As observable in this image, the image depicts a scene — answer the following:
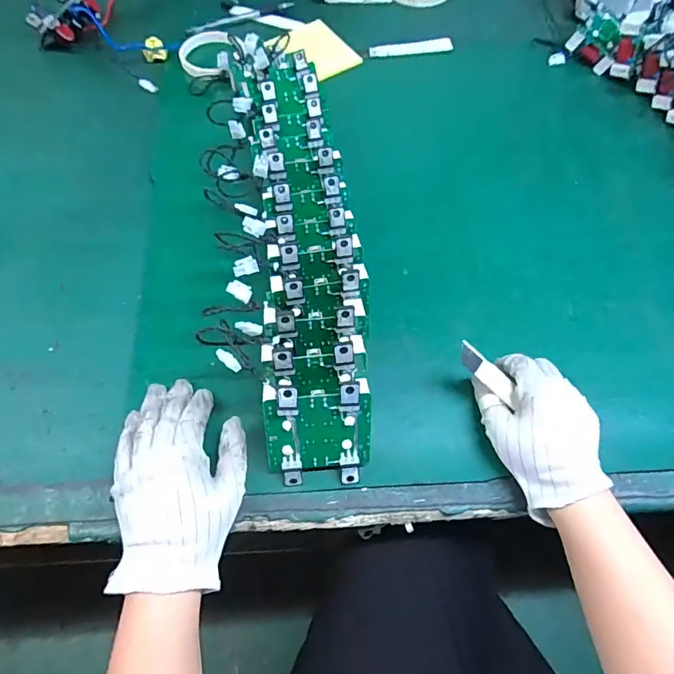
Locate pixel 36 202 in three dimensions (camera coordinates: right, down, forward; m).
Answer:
(-0.344, -0.153, 0.543)

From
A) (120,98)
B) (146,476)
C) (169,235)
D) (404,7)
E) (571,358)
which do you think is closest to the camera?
(146,476)

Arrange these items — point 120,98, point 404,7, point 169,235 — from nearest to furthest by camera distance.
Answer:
point 169,235 < point 120,98 < point 404,7

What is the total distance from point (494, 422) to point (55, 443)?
1.250ft

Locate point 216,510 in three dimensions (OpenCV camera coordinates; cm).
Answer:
(-9.2, 13.2, 36.2)

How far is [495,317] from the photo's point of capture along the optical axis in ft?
1.609

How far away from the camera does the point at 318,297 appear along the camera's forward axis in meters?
0.410

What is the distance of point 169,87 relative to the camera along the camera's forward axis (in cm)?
63.1

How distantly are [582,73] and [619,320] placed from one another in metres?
0.405

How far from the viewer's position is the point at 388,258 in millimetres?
529

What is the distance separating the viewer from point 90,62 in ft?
2.139

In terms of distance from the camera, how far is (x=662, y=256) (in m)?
0.524

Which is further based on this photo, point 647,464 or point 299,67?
point 299,67

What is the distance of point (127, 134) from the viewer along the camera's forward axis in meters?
0.593

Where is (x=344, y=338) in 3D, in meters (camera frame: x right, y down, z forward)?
(0.006, 0.001, 0.406)

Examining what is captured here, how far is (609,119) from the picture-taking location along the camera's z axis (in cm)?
63.3

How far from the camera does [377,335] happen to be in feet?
1.553

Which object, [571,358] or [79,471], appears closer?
[79,471]

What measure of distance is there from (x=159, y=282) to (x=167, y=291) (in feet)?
0.046

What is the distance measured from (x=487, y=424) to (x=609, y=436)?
0.414 feet

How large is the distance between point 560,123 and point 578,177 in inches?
3.82

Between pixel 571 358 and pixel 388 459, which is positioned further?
pixel 571 358

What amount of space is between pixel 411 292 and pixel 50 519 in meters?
0.388
